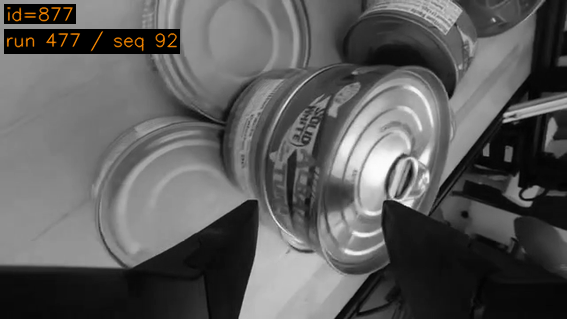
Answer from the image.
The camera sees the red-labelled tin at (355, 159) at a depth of 107 millimetres.
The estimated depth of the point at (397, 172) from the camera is 118 millimetres.
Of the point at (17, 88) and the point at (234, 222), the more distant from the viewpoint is the point at (17, 88).
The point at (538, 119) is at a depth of 568 millimetres.
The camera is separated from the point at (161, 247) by 145 millimetres.
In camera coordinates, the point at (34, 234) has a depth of 137 millimetres.
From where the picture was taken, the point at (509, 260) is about 63 millimetres away.
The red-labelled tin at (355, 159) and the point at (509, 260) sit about 55 millimetres from each other.
